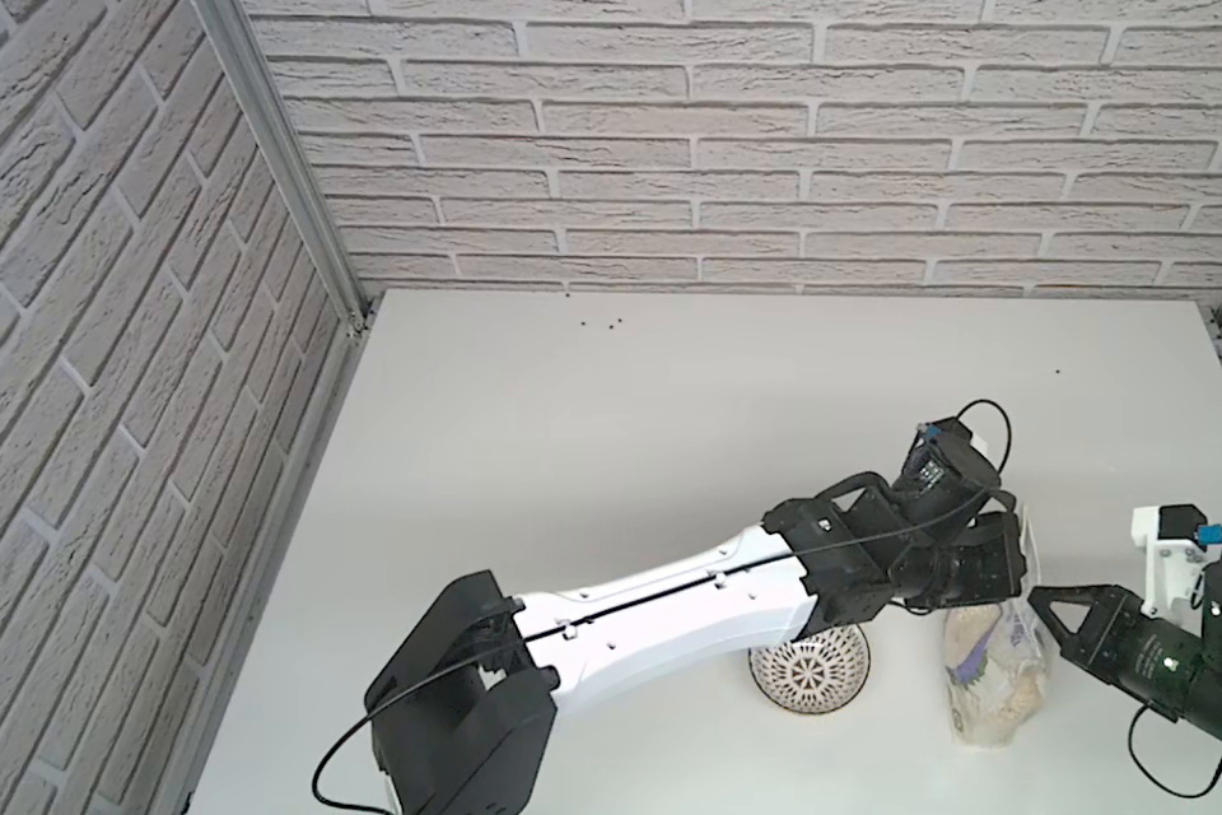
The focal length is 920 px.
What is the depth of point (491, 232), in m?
1.167
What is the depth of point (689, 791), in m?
0.852
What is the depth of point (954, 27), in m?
0.959
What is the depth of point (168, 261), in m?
0.869
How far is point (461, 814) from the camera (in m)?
0.461
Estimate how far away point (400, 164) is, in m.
1.093
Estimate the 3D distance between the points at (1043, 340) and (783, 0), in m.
0.561
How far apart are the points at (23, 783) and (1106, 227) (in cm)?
121.7
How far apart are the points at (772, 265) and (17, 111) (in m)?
0.783
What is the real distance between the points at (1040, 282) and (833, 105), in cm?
40.2
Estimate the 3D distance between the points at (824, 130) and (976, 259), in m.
0.286
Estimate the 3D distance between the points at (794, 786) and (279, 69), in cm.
91.5
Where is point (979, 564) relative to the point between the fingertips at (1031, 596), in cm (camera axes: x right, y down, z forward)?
-6.2, -4.0, -7.4
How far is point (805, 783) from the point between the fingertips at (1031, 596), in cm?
28.7
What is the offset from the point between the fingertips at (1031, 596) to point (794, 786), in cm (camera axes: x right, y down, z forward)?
-19.1, 19.7, 9.6
